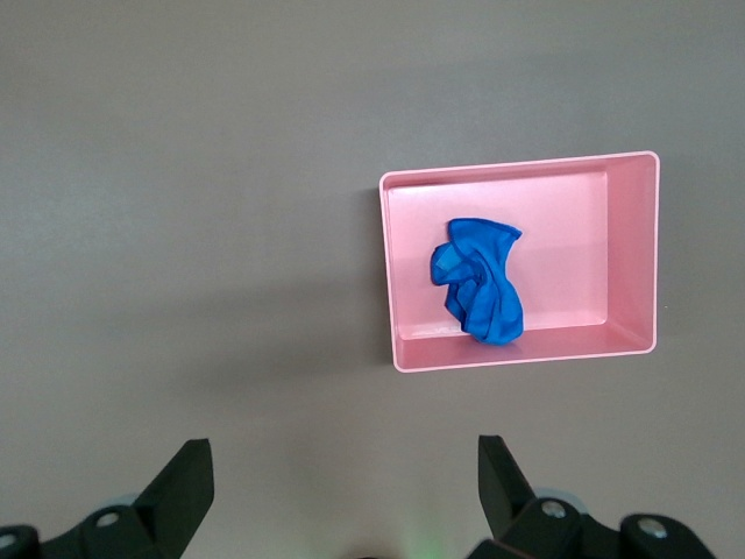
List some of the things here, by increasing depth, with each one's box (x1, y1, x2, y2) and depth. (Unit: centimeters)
1. blue cloth: [431, 218, 524, 345]; 58.8 cm
2. pink plastic bin: [379, 151, 659, 372]; 62.7 cm

